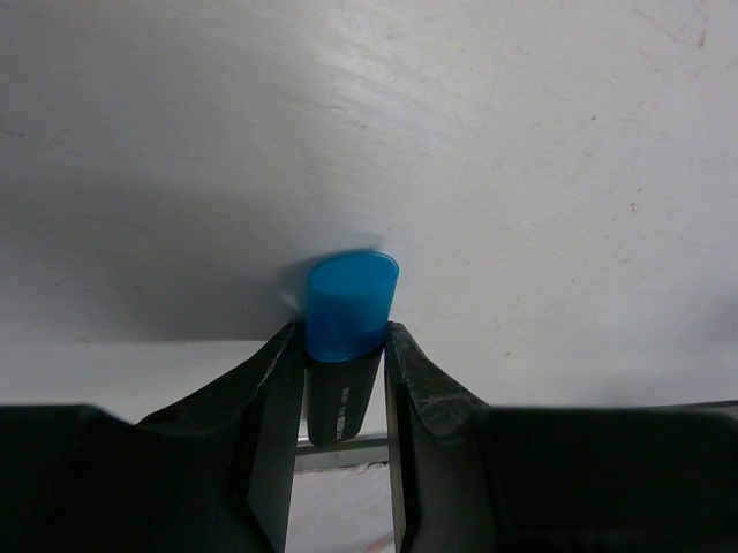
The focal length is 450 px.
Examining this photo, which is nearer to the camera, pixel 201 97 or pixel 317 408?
pixel 201 97

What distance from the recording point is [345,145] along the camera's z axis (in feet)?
0.338

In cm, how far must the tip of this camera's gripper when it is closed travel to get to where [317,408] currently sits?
3.5

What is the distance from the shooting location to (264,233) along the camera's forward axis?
115mm

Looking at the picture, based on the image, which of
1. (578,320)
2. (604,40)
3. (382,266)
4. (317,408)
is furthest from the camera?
(578,320)

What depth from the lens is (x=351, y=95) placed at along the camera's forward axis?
94 mm

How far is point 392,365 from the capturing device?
0.107 metres

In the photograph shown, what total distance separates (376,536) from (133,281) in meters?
0.399

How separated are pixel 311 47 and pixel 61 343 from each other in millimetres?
102

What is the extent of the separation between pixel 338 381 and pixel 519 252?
0.246 feet

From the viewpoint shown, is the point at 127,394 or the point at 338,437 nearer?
the point at 127,394

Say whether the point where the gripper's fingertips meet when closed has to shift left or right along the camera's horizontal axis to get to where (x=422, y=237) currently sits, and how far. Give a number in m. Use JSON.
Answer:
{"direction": "right", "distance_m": 0.024}

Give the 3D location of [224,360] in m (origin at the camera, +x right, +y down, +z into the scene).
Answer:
(-0.045, 0.026, 0.150)

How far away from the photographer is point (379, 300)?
127 mm

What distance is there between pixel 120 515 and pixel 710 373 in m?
0.432

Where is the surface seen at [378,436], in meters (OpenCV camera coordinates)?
(0.010, 0.084, 0.244)

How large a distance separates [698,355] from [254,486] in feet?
1.110

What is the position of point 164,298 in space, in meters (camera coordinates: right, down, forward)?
(-0.053, 0.005, 0.121)

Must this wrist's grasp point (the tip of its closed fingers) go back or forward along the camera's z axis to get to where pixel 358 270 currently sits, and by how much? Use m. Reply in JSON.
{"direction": "back", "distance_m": 0.024}

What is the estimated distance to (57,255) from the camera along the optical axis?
10.1 cm

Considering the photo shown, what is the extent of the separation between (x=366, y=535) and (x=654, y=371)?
0.919 feet

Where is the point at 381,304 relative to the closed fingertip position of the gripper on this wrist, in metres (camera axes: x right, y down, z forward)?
(0.011, -0.010, -0.020)

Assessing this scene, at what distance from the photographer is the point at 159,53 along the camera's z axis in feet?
0.256

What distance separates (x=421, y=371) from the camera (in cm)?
9.8

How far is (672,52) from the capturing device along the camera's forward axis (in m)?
0.111

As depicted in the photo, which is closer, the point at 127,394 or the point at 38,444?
the point at 38,444

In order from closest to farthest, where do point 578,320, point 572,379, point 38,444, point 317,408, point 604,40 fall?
point 38,444 < point 604,40 < point 317,408 < point 578,320 < point 572,379
